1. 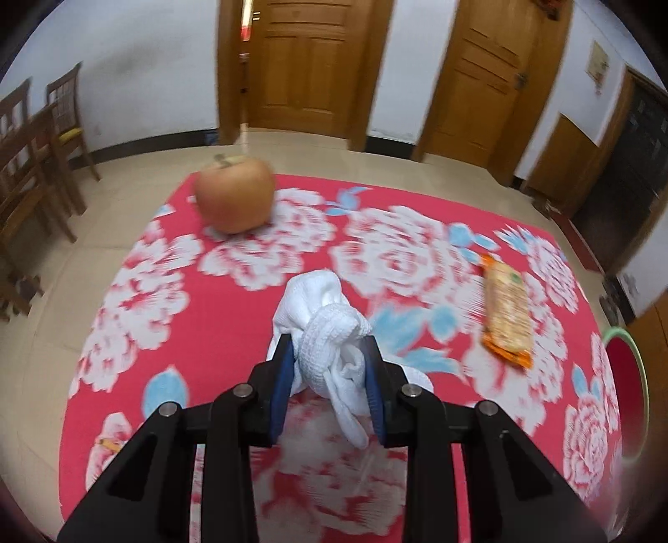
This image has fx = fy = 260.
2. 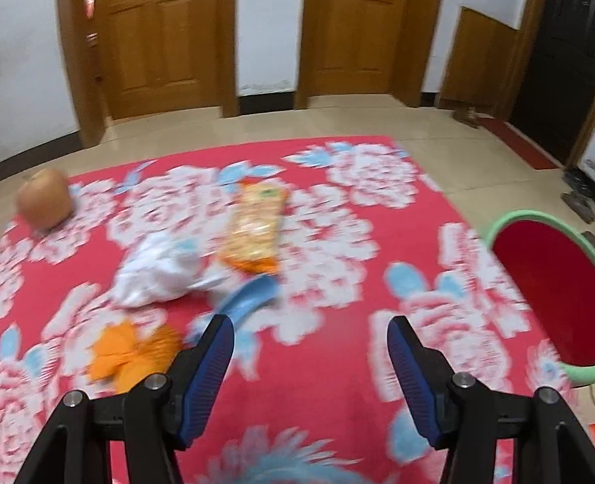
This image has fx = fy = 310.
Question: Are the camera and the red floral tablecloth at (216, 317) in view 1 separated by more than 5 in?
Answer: yes

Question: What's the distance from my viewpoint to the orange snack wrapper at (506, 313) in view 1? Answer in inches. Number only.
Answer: 6.6

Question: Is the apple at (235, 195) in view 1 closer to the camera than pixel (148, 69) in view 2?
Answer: yes

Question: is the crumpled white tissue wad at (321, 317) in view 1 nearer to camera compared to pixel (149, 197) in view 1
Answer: yes

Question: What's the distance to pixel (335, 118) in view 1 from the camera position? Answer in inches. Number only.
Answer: 61.8

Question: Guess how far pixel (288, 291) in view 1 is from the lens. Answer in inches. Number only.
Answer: 4.9

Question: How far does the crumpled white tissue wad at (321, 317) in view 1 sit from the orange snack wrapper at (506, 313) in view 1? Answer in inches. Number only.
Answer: 6.0

